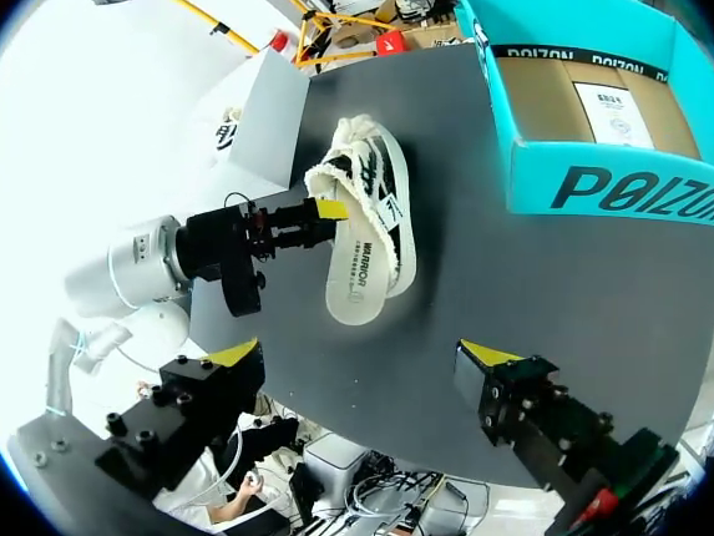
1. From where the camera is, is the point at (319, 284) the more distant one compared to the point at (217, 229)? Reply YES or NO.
YES
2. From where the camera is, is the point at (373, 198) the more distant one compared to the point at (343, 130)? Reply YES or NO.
NO
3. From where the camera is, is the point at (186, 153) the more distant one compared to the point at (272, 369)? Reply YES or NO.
YES
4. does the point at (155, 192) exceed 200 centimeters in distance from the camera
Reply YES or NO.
NO
